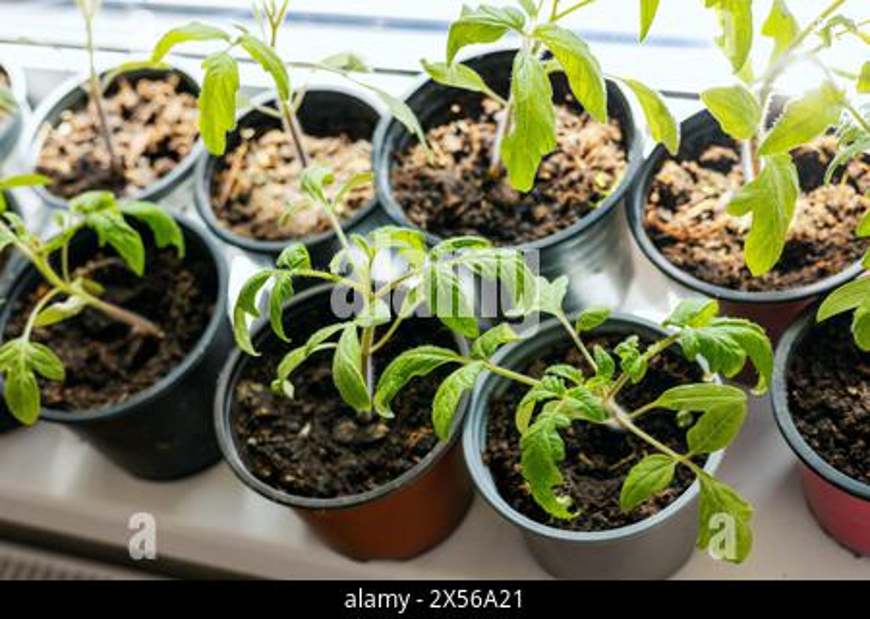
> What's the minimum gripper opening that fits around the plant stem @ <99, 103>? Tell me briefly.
The width of the plant stem @ <99, 103> is 5 mm.
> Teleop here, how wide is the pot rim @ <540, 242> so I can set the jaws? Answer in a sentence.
The real width of the pot rim @ <540, 242> is roughly 111 mm.
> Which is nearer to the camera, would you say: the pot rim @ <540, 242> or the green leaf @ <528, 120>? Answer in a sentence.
Of the two, the pot rim @ <540, 242> and the green leaf @ <528, 120>, the one nearest the camera is the green leaf.
